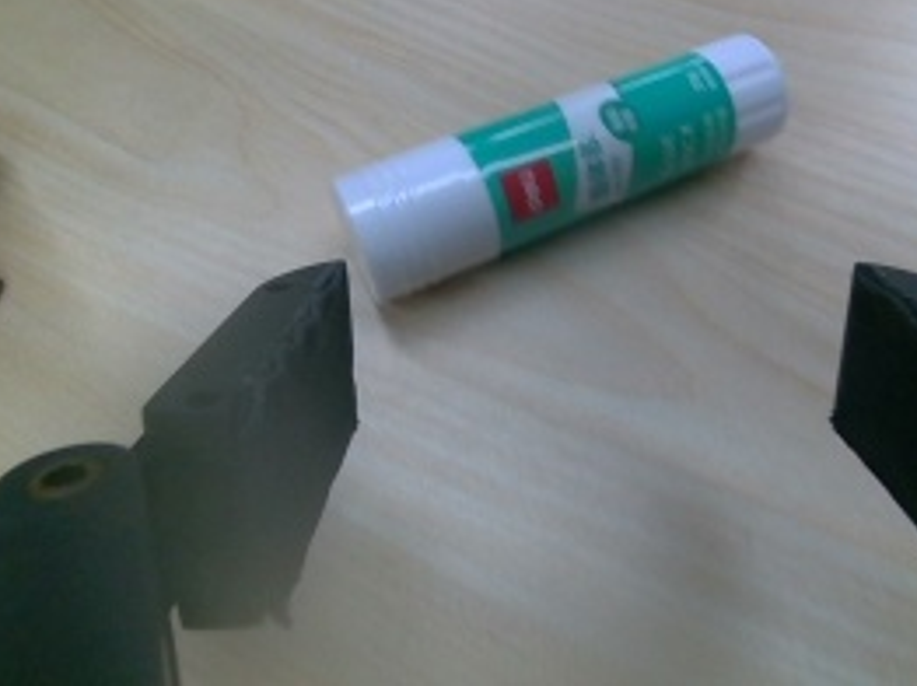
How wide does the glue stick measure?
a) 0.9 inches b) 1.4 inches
a
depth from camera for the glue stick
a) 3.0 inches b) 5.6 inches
b
